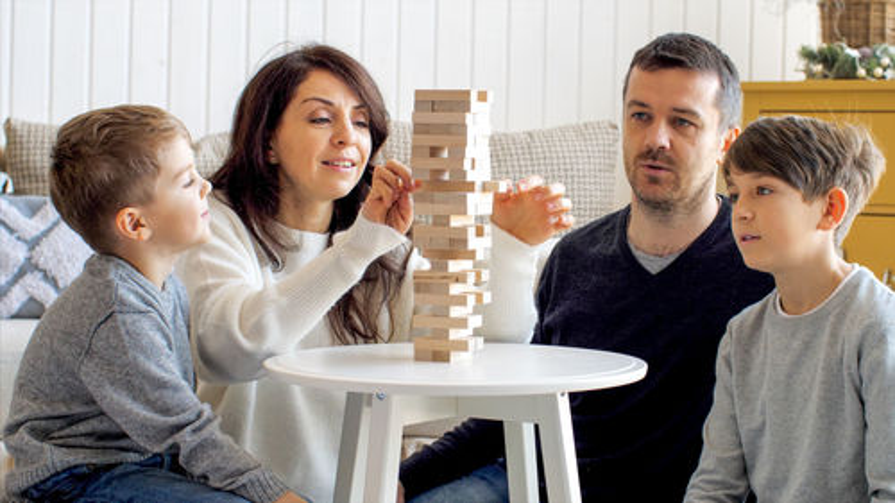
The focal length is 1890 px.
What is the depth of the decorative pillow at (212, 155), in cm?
309.6
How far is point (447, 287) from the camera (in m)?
1.984
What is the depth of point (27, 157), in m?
3.113
